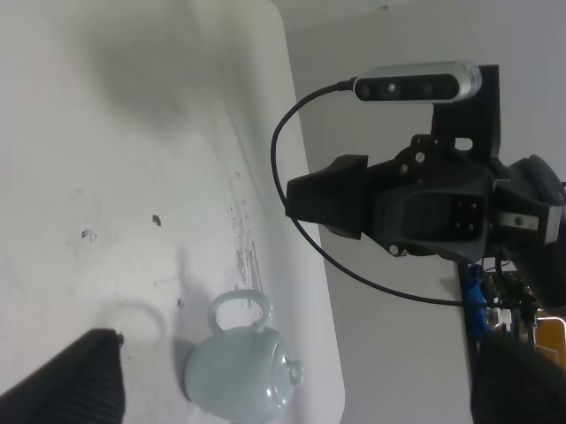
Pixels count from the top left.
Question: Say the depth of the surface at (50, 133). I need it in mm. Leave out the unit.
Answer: 342

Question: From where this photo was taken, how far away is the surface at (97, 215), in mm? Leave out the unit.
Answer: 375

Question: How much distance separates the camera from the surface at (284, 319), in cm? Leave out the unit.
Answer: 70.6

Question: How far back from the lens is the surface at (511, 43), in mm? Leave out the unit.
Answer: 763

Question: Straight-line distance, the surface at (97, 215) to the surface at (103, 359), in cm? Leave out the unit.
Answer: 28.5

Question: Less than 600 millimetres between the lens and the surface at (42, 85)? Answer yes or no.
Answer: Yes.

